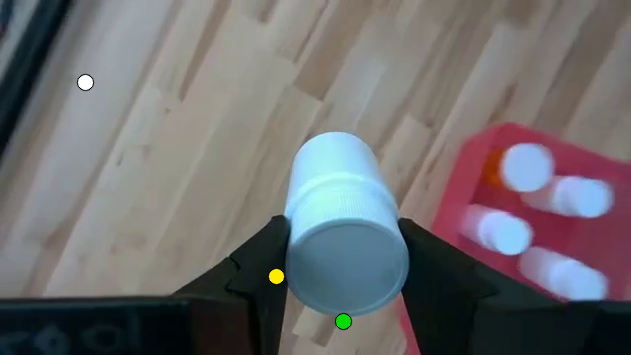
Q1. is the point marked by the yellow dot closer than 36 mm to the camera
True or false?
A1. false

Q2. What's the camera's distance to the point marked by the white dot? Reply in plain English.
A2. The point marked by the white dot sits about 332 mm away.

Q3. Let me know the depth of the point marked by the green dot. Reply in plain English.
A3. 370 mm or so.

